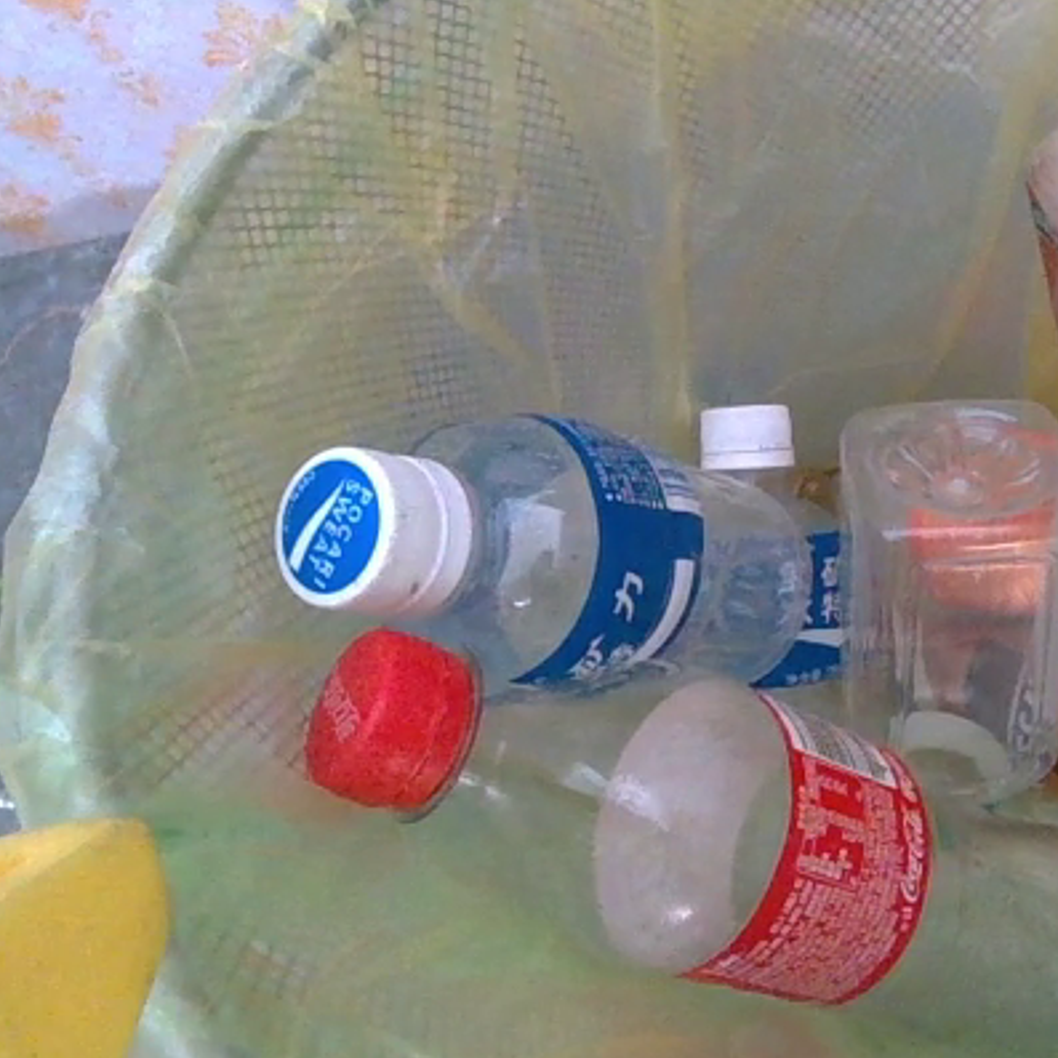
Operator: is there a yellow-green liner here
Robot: yes
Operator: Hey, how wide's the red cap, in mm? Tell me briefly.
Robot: The red cap: about 28 mm.
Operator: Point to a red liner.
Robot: I'd need a view that shows the red liner, and this one doesn't.
